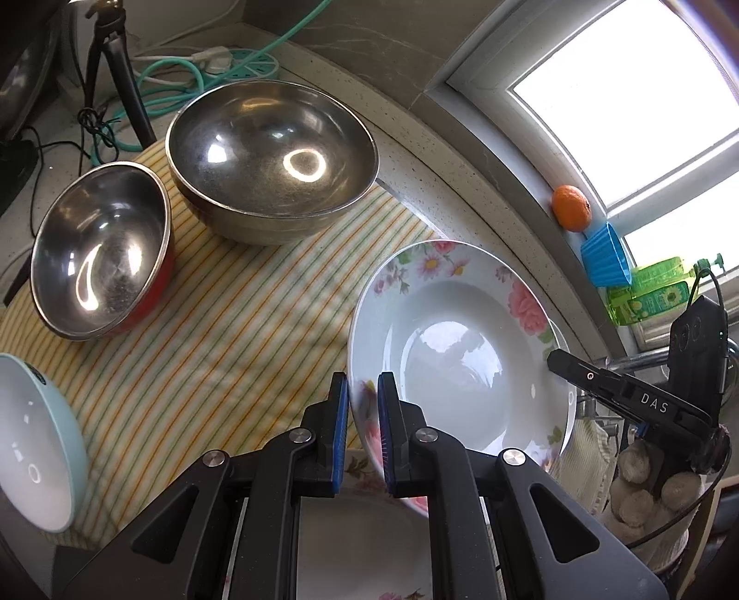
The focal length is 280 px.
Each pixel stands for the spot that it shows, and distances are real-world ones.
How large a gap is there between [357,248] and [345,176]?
65 millimetres

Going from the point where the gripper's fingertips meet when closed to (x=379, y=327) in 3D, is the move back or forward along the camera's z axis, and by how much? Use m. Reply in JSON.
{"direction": "forward", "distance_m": 0.019}

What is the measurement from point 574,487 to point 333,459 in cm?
49.1

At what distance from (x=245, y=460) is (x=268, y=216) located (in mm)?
112

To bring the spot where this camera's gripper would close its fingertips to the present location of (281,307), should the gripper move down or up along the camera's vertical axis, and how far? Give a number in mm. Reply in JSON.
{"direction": "up", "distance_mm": 35}

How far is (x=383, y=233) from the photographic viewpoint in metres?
0.255

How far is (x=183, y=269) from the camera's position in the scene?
170 mm

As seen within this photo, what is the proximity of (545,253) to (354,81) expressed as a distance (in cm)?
37.8

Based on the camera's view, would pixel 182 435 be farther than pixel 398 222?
No

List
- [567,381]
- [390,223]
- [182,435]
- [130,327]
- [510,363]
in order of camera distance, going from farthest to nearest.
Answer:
[390,223] → [510,363] → [567,381] → [182,435] → [130,327]

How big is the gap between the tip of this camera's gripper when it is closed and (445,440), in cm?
6.0

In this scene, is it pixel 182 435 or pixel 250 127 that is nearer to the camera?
pixel 182 435

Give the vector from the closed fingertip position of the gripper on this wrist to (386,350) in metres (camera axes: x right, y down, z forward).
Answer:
(0.012, -0.012, 0.021)

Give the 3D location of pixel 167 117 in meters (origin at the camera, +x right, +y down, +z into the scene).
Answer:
(-0.232, -0.224, 0.216)

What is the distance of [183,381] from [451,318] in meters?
0.186

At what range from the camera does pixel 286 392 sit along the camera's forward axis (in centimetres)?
18.1

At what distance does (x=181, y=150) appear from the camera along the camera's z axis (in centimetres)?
13.3

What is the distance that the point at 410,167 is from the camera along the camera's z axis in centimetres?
35.4

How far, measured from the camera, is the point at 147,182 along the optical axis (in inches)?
4.77

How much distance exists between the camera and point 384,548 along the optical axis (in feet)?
0.535

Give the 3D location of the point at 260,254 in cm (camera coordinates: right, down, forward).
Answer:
(-7.7, -3.9, 19.8)

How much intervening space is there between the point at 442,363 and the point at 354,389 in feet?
0.262

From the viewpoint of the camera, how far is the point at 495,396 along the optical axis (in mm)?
184

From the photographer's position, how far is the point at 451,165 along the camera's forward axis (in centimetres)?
35.0

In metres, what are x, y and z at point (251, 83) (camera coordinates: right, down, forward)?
(-0.087, -0.172, 0.155)

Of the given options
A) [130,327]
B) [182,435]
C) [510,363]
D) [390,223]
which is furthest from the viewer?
[390,223]
